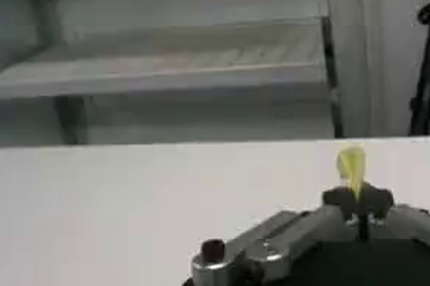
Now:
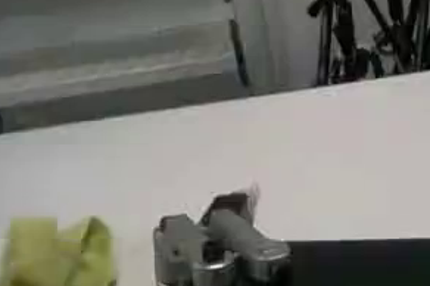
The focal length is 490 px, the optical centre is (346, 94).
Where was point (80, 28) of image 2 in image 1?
[165, 13]
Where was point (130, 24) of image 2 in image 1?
[216, 12]
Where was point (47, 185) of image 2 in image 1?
[48, 249]
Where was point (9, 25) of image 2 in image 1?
[97, 4]
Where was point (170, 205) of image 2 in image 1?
out of view
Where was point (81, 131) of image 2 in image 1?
[119, 159]
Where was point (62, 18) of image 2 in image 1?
[148, 0]
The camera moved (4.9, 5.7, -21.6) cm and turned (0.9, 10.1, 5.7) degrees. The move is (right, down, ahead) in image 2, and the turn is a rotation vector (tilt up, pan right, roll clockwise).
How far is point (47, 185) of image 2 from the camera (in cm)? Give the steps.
Match in image 1: (48, 249)
Lens distortion: small
Corrected for the turn = (48, 249) rotated by (-0.9, -10.1, -5.7) degrees = (-67, 317)
Shift in y = 317 - 185 = 132 px
Pixels from centre = 317 - 94 = 223 px
Depth = (focal length × move down - pixels from centre × move ahead) / shift = (490 × 5.7 - 223 × (-21.6)) / 132 = (2793 - (-4816.8)) / 132 = 7609.8 / 132 = 57.6 cm
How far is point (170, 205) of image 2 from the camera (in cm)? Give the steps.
Match in image 1: out of view, so can't triangulate
Depth ≈ 49.1 cm
